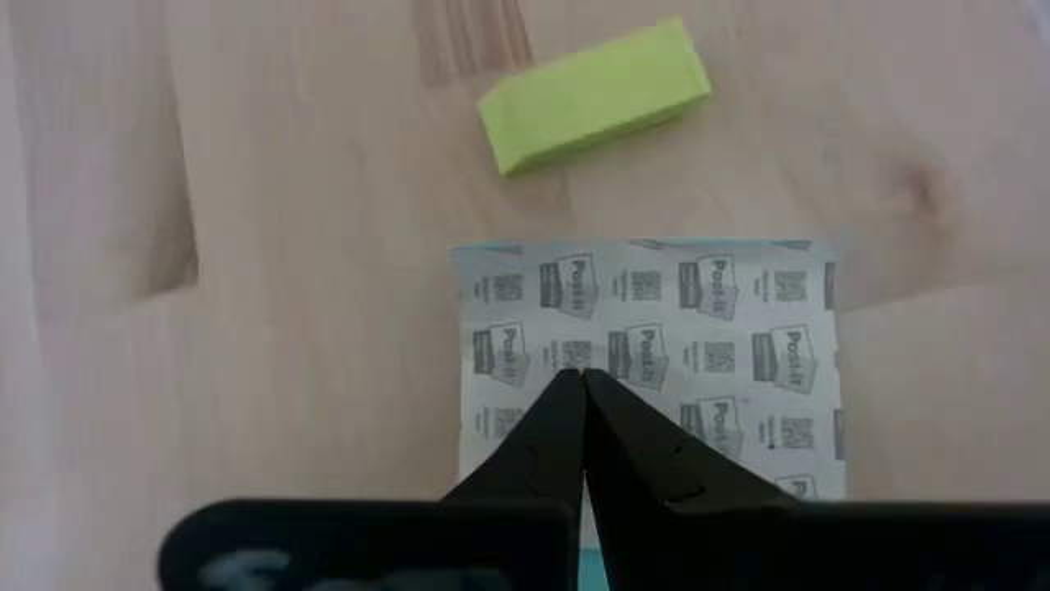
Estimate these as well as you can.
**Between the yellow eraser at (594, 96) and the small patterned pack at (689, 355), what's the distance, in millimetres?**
About 62 millimetres.

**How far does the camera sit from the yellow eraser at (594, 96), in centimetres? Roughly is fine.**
It's 12 centimetres away.

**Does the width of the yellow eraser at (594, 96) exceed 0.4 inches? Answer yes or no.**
yes

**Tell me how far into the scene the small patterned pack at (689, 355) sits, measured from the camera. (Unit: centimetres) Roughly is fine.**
Somewhere near 11 centimetres.

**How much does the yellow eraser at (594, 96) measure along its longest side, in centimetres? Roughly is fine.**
Estimated 5 centimetres.

